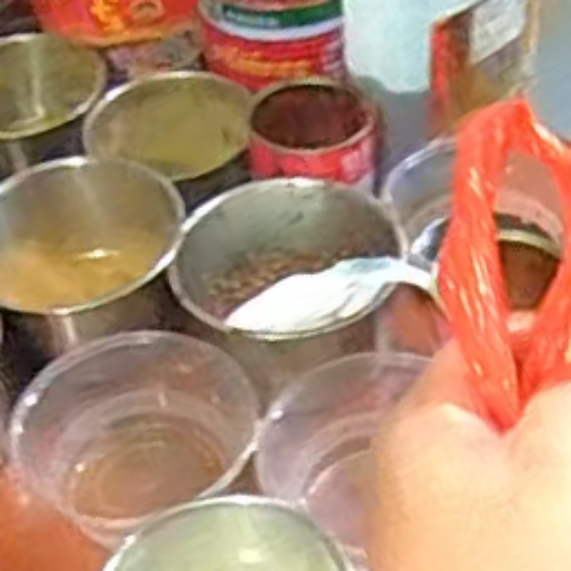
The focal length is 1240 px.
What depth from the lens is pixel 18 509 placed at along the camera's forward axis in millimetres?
916

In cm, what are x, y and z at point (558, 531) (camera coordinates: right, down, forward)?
(6.4, 5.8, 28.7)

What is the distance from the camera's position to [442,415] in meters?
0.327

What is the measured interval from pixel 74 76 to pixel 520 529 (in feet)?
3.208

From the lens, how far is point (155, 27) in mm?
1172

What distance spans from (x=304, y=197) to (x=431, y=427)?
0.684 meters

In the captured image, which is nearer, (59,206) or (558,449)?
(558,449)

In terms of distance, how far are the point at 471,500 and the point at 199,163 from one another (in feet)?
2.939

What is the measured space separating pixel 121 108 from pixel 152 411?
322 mm

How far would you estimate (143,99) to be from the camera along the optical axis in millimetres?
1121

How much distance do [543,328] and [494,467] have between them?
66mm

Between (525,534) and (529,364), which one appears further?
(529,364)

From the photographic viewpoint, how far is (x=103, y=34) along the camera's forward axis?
117.7cm

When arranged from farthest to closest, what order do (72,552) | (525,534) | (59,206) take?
(59,206) → (72,552) → (525,534)

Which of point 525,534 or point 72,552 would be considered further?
point 72,552

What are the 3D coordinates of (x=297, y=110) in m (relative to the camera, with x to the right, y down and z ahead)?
(0.011, -0.148, 1.067)

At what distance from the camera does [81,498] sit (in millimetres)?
886

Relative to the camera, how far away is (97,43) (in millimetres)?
1180

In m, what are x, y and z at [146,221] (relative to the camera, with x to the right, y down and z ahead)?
(-0.117, -0.053, 1.049)

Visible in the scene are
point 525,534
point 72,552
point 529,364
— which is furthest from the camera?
point 72,552

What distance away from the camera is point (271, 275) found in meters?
1.016

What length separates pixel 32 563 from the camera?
883 millimetres

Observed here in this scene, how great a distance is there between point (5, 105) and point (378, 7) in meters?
0.402
